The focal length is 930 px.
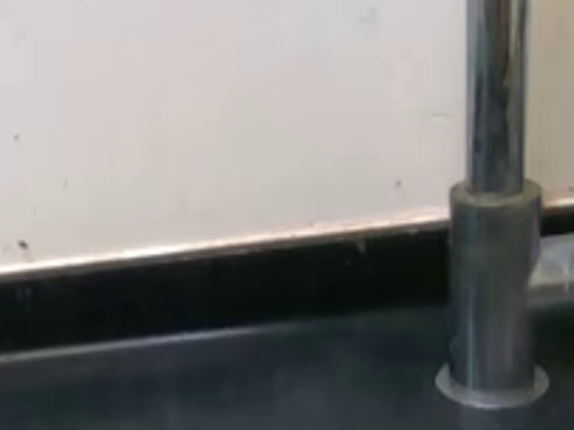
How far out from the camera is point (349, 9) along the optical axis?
470mm

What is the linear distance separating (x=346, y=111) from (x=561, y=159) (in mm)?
119

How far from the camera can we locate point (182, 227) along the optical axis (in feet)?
1.62

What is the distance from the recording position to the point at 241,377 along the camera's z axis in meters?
0.46

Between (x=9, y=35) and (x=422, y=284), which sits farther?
(x=422, y=284)

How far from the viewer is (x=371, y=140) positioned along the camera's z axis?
492mm

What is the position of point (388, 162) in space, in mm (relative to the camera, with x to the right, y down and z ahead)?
(50, -26, 497)

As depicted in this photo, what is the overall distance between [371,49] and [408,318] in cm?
14.0

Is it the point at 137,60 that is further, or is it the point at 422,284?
the point at 422,284

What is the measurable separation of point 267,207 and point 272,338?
0.07 metres

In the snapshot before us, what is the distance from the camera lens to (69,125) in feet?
1.54

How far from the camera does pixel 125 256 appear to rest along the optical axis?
49.3 centimetres

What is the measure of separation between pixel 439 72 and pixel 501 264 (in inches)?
4.85

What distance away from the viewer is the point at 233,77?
473 millimetres

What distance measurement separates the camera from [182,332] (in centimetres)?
50.1

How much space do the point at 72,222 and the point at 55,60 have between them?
8.4cm

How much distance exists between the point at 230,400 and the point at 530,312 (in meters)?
0.14

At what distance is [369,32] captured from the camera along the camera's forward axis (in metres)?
0.47

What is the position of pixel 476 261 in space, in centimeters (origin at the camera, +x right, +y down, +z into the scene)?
(7.8, 2.1, 40.3)

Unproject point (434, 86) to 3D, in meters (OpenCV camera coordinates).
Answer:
(0.071, -0.062, 0.486)
